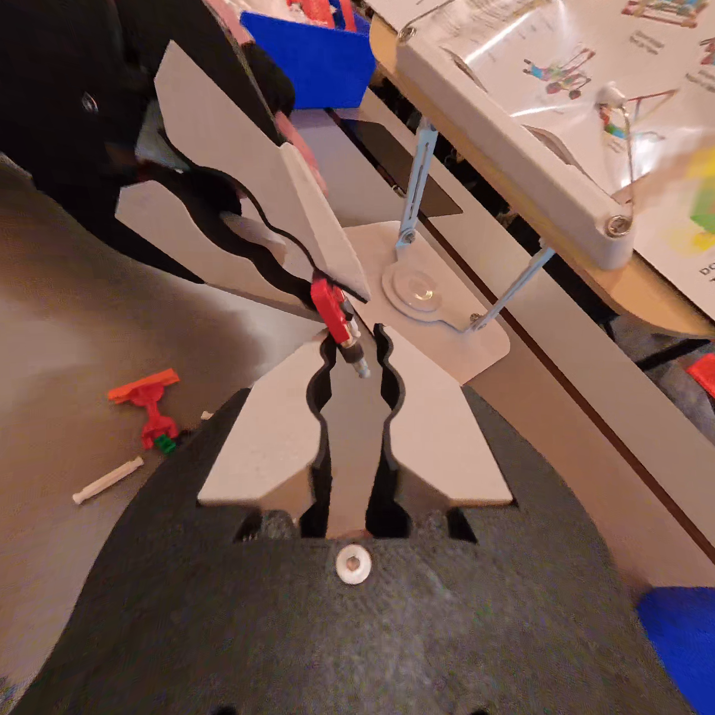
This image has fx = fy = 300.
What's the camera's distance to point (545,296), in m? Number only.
0.446
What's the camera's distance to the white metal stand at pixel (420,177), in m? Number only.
0.295
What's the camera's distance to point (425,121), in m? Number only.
0.239
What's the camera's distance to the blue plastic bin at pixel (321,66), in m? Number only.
0.444
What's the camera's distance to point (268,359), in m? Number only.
0.244
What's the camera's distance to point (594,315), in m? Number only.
1.186
